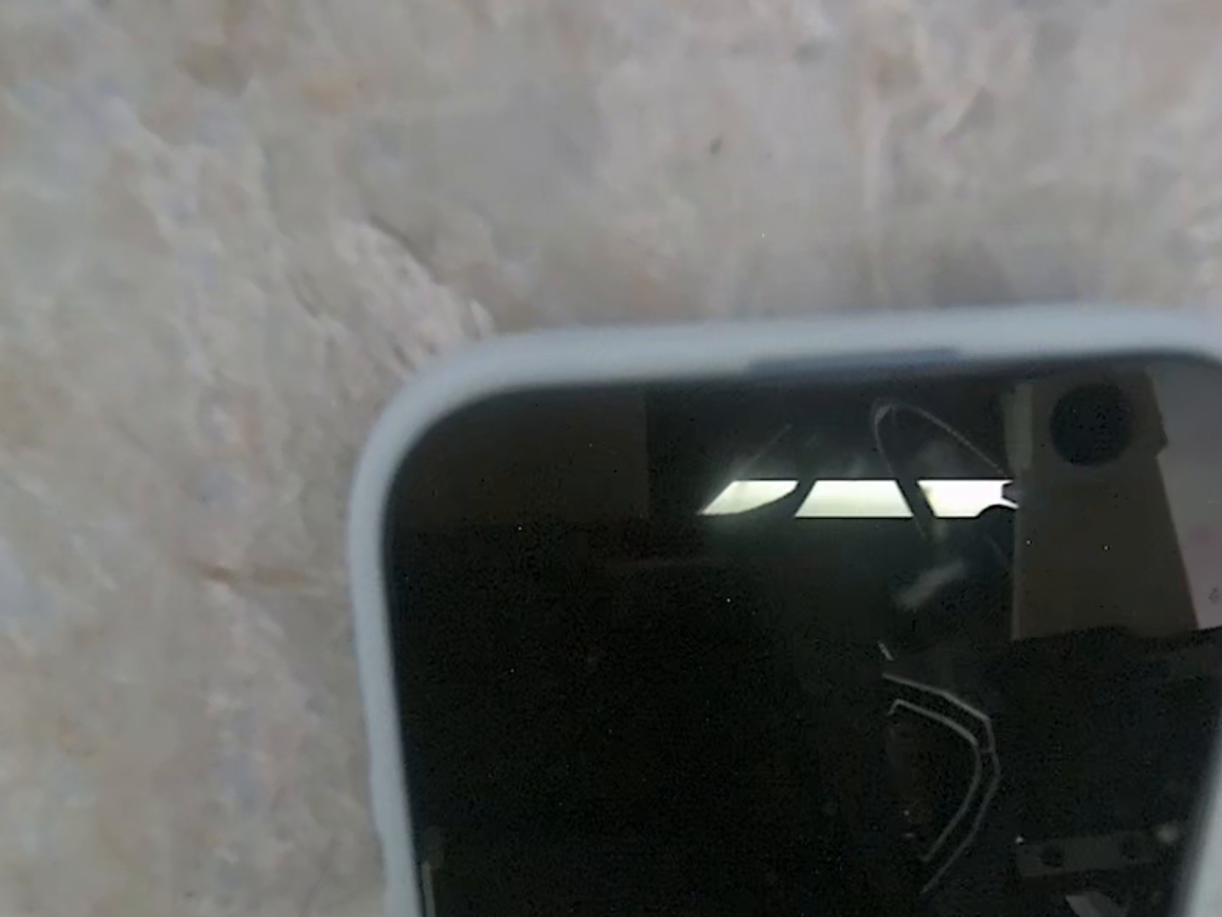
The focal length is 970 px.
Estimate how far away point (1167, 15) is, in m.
0.075
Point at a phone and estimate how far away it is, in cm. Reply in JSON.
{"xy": [807, 607], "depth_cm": 8.4}
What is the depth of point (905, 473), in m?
0.081
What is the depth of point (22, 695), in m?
0.086
